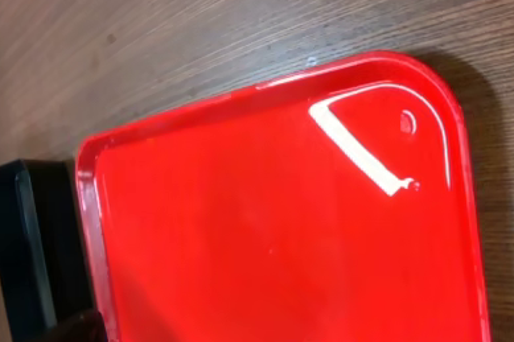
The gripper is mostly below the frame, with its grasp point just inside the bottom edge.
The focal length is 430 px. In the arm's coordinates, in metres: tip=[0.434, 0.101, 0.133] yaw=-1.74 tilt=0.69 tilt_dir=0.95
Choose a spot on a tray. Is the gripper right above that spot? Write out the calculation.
Tray: pixel (279, 215)
Where the gripper would land: (478, 219)
Error right in the picture ≈ -0.134 m
Error up in the picture ≈ -0.022 m
Picture right, in the arm's axes = (cos(yaw), sin(yaw)) = (cos(-1.74), sin(-1.74)) = (-0.168, -0.986)
Picture up, in the arm's axes = (-sin(yaw), cos(yaw)) = (0.986, -0.168)
Move = error right × picture right + error up × picture up = -0.134 × (-0.168, -0.986) + (-0.022) × (0.986, -0.168) = (0.001, 0.136) m
Goal = tip + move = (0.434, 0.101) + (0.001, 0.136) = (0.435, 0.237) m
Length of the move = √(0.001² + 0.136²) = 0.136 m
Lined up (within 0.02 m)? 0.136 ≥ 0.02, so no
